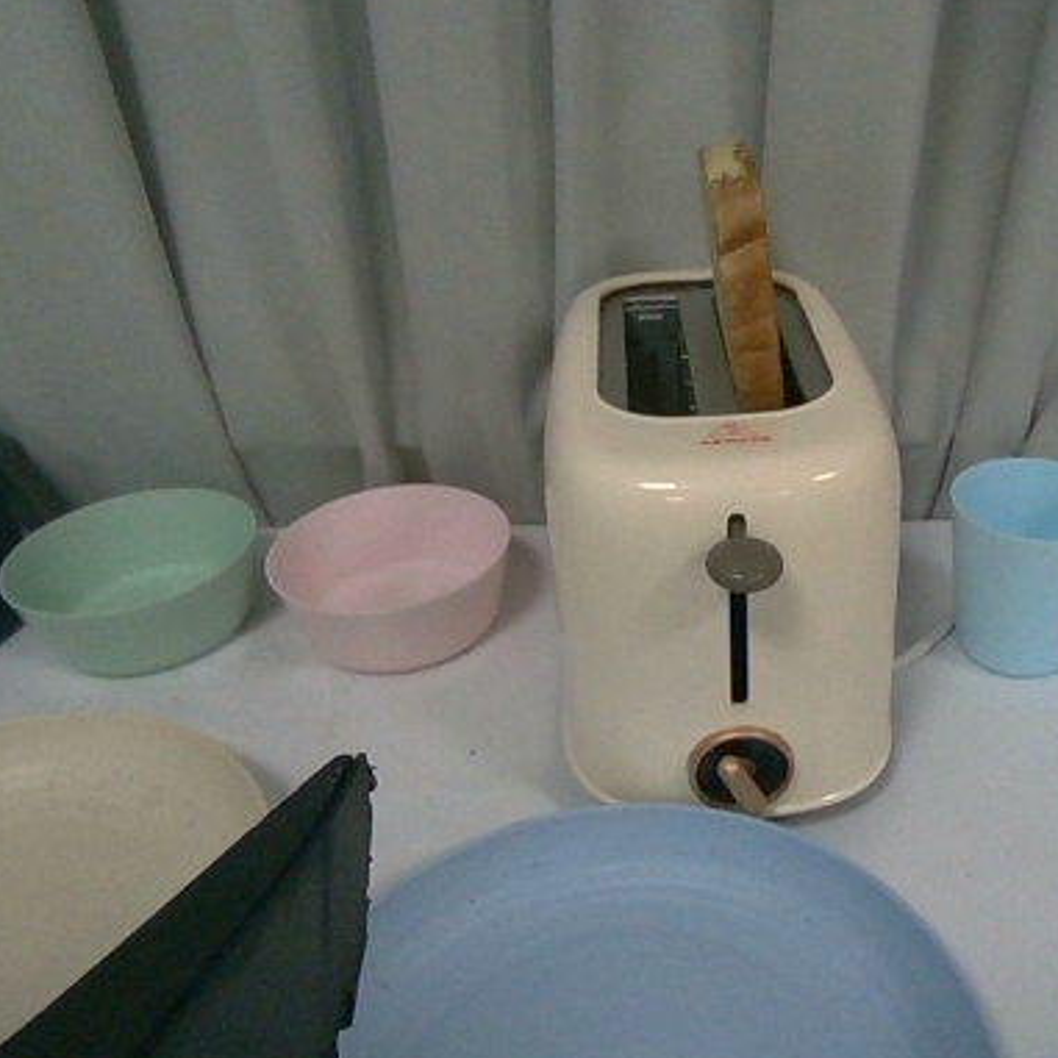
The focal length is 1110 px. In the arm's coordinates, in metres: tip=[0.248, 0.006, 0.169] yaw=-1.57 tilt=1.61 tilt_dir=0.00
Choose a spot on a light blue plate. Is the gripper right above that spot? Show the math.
Light blue plate: pixel (665, 1003)
Where the gripper would land: below the image
Gap right in the image ≈ -0.023 m
Gap up in the image ≈ 0.167 m
Image right, in the arm's axes = (cos(yaw), sin(yaw)) = (cos(-1.57), sin(-1.57)) = (0.001, -1.000)
Image up, in the arm's axes = (-sin(yaw), cos(yaw)) = (1.000, 0.001)
Move = gap right × image right + gap up × image up = -0.023 × (0.001, -1.000) + 0.167 × (1.000, 0.001) = (0.167, 0.023) m
Goal = tip + move = (0.248, 0.006) + (0.167, 0.023) = (0.415, 0.029) m
Length of the move = √(0.167² + 0.023²) = 0.169 m
Lined up (within 0.02 m)? 0.169 ≥ 0.02, so no
